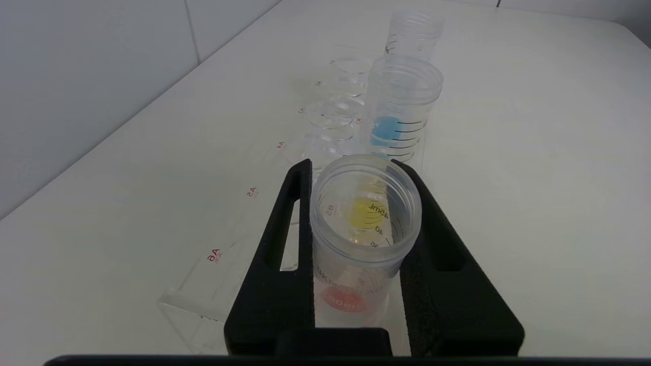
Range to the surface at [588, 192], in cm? 27 cm
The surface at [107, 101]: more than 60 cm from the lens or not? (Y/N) N
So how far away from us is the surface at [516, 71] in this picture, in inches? 17 in
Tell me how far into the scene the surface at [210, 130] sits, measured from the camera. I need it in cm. 30 cm
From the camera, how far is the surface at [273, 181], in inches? 10 in
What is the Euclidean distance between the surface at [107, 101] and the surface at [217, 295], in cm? 22 cm
